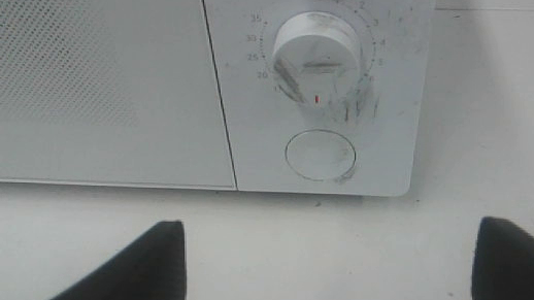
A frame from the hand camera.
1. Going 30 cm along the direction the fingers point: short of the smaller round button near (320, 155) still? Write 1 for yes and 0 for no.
0
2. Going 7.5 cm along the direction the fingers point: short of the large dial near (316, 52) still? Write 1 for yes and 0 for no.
1
